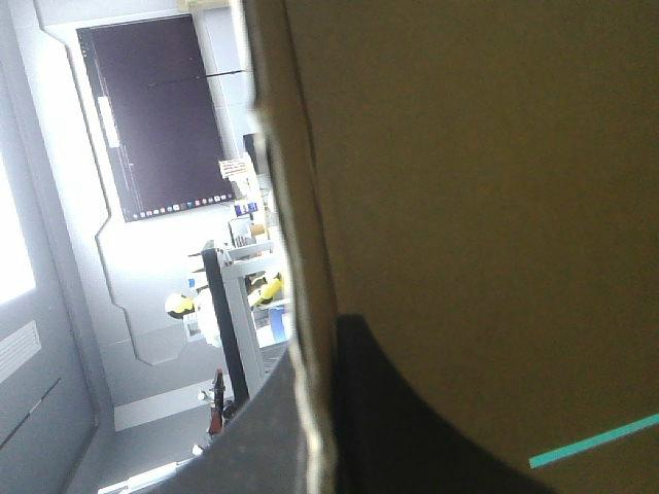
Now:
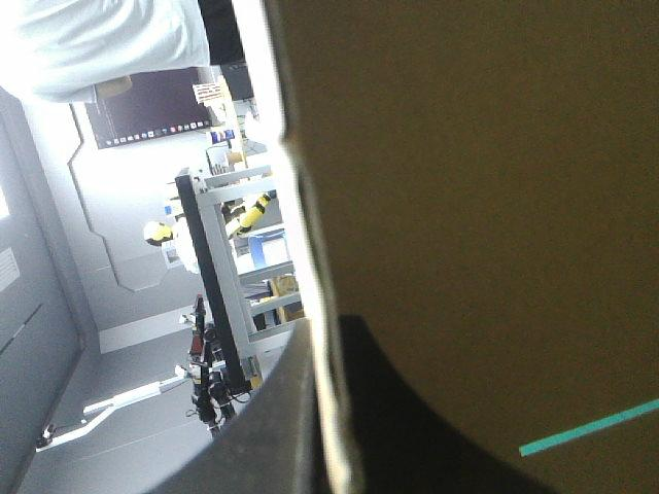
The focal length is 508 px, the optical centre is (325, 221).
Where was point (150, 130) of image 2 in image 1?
[176, 203]
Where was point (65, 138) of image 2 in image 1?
[92, 212]
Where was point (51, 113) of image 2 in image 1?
[81, 188]
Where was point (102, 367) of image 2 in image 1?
[116, 447]
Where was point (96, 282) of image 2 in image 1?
[115, 356]
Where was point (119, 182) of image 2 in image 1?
[144, 255]
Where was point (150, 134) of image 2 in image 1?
[176, 207]
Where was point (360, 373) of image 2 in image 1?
on the gripper
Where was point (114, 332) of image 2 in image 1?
[130, 409]
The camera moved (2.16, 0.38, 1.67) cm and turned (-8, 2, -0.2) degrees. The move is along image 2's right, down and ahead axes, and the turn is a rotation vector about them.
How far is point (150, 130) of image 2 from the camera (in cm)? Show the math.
In image 1: (176, 203)
Lens distortion: small
Without the rotation = (176, 203) rotated by (8, -2, 0.2) degrees = (154, 130)
Parallax in x = 154 - 150 = 4 px, too small to triangulate
Depth ≈ 424.2 cm
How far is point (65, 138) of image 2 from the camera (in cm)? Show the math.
In image 1: (92, 212)
Lens distortion: small
Without the rotation = (92, 212) rotated by (8, -2, 0.2) degrees = (67, 139)
Parallax in x = 67 - 65 = 2 px, too small to triangulate
Depth ≈ 422.5 cm
